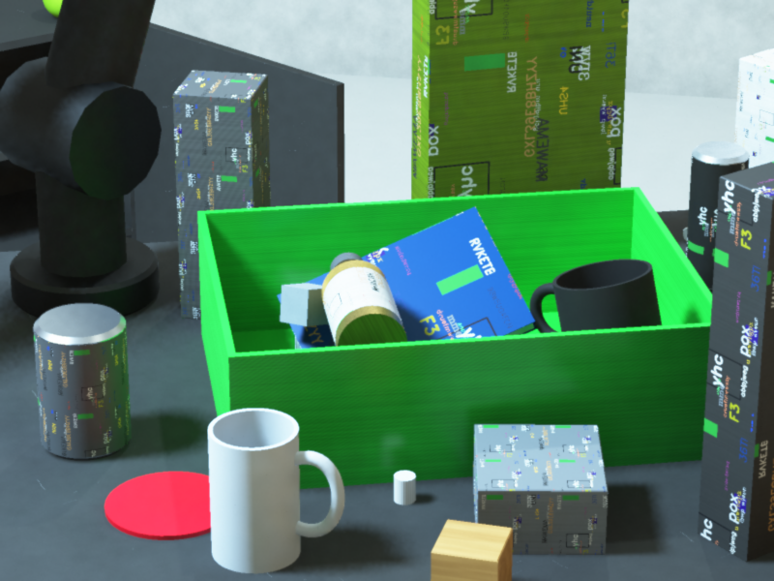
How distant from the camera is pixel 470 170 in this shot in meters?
2.24

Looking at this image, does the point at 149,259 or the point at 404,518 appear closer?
the point at 404,518

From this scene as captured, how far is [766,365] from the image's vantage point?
1.72m

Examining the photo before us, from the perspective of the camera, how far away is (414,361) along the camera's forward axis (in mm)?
1860

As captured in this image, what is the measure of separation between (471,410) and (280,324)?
32.2 cm

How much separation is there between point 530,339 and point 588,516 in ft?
0.53

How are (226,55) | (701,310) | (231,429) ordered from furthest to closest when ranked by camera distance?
(226,55)
(701,310)
(231,429)

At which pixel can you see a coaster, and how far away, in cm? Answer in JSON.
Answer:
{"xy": [162, 505], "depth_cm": 185.7}

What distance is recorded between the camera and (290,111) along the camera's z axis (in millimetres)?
3142

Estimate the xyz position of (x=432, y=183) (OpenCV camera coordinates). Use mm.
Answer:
(43, -100, 2233)

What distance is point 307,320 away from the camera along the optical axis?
1987 mm

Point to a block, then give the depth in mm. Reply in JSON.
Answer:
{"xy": [303, 305], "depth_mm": 1988}

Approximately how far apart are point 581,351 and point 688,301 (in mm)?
156

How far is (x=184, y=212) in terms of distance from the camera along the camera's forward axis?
2.14 meters

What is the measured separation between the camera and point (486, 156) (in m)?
2.24

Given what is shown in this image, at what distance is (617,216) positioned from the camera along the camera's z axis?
216.2 cm

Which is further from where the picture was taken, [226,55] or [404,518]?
[226,55]

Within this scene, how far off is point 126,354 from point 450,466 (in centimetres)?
27.7

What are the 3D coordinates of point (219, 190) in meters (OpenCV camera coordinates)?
(-0.150, -0.089, 2.126)
